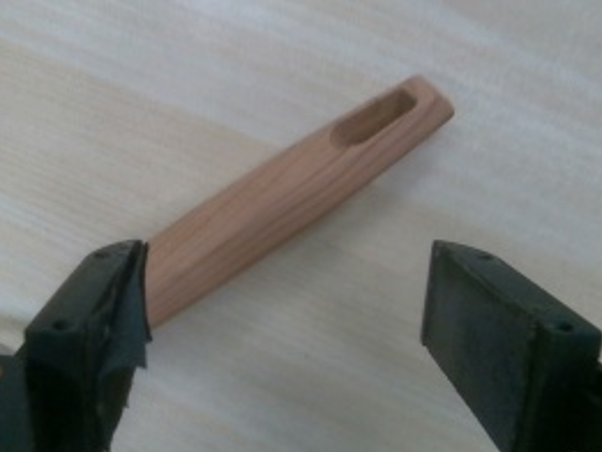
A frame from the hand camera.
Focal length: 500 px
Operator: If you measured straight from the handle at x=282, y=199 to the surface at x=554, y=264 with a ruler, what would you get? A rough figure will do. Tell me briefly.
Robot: Close to 74 millimetres.
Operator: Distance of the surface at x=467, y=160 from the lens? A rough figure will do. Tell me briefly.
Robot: 141 millimetres or so.
